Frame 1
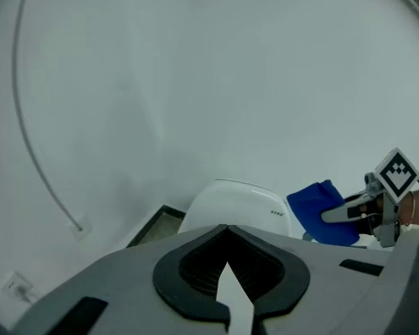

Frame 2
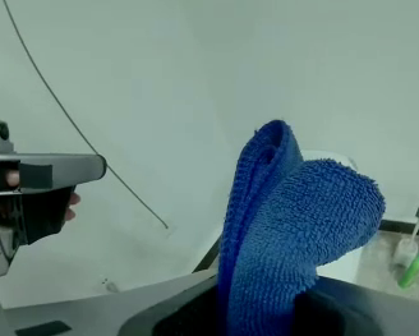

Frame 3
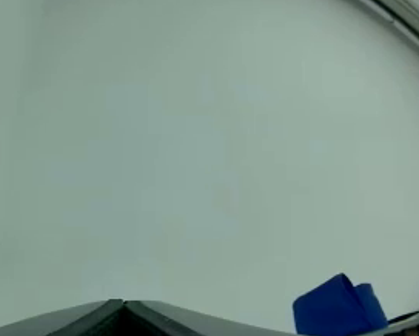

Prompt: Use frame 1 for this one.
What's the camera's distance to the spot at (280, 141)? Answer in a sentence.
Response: From the look of it, the spot at (280, 141) is 60.4 cm from the camera.

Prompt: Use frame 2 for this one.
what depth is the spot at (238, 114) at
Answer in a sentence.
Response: The picture puts the spot at (238, 114) at a depth of 101.7 cm.

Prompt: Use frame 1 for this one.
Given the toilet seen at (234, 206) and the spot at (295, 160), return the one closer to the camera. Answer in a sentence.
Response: Looking at the toilet seen at (234, 206) and the spot at (295, 160), the camera sits closer to the toilet seen at (234, 206).

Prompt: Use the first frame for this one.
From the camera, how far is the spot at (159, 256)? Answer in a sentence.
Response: The spot at (159, 256) appears at a camera distance of 6.6 cm.

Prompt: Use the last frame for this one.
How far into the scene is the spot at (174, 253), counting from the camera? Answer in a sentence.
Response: The z-distance from the camera to the spot at (174, 253) is 85.5 cm.

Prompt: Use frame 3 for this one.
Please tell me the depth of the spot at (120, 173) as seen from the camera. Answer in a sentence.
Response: Looking through the camera, the spot at (120, 173) is about 81.3 cm away.

